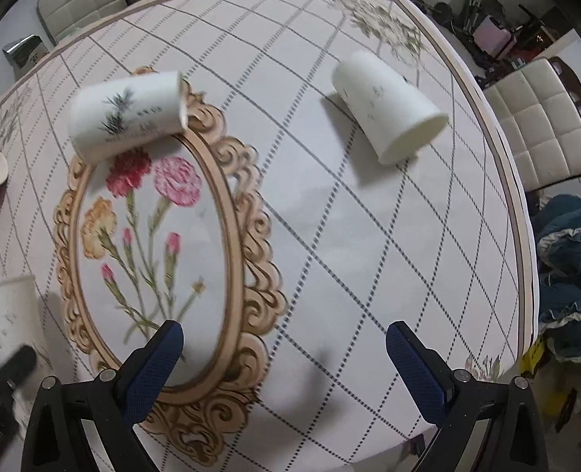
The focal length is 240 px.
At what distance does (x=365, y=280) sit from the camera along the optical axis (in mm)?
189

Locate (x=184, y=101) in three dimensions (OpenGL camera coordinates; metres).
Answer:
(-0.099, 0.129, -0.191)

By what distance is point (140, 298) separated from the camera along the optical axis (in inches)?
6.53

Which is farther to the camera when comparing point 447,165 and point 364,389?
point 447,165

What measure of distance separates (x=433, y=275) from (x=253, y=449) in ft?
0.763

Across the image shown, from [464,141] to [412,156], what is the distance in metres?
0.103

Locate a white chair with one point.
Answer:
(543,118)

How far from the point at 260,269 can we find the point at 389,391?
16.4 centimetres

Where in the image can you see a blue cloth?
(570,276)

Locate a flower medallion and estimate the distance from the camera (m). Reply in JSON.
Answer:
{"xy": [156, 236], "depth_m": 0.174}

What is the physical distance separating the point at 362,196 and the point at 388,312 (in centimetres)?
10.0

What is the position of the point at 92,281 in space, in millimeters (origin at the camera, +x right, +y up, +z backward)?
(-175, -37, -161)

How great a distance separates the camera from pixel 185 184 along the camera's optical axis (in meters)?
0.183

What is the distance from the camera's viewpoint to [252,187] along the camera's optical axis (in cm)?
18.7

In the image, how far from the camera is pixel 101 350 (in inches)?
6.03

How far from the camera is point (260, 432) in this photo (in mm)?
161

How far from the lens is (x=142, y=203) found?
0.575 ft

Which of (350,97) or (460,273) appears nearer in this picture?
(350,97)

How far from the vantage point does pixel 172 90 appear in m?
0.139

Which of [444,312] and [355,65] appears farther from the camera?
[444,312]

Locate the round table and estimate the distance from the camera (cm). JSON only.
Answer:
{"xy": [325, 241], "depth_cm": 18.9}
